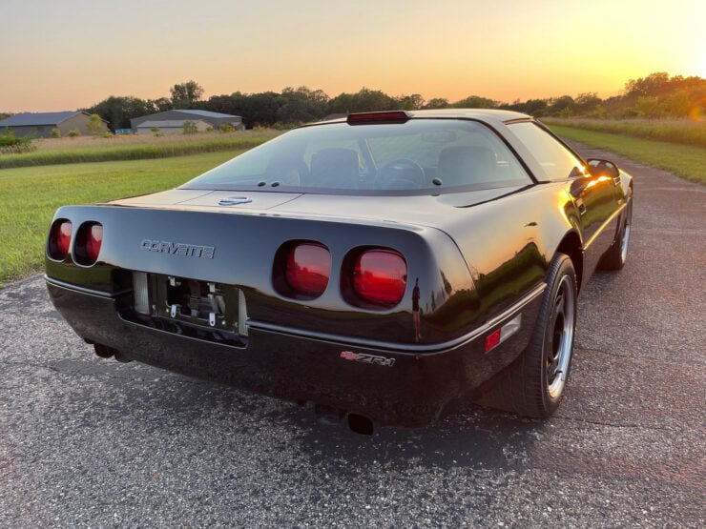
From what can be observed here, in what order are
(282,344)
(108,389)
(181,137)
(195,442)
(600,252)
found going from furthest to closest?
(181,137)
(600,252)
(108,389)
(195,442)
(282,344)

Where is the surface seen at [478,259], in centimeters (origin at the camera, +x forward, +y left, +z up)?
(164, -39, 1)

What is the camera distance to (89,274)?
2027 millimetres

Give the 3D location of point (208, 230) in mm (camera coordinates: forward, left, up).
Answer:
(1753, 483, 115)

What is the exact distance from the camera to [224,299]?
5.81ft

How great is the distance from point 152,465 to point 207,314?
673 millimetres

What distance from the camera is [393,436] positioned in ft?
7.08

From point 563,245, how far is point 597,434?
2.73 ft

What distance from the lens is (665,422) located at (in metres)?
2.20

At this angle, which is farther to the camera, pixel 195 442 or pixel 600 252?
pixel 600 252

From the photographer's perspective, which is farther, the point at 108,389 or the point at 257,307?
the point at 108,389

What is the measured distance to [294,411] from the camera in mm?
2367

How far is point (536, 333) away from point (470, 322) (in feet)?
1.95

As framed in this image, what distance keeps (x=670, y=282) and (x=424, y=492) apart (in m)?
3.34

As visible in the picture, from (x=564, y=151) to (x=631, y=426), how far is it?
184cm

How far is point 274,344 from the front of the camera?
168 cm

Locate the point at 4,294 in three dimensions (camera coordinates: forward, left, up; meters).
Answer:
(4.36, 2.90, -0.25)

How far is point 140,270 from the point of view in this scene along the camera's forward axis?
1.87m

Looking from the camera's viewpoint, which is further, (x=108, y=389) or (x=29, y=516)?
(x=108, y=389)

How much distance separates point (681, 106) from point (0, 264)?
180ft

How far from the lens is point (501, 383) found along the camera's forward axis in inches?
81.7

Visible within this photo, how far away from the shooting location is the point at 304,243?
5.35 feet

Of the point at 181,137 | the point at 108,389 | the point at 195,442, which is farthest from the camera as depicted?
the point at 181,137
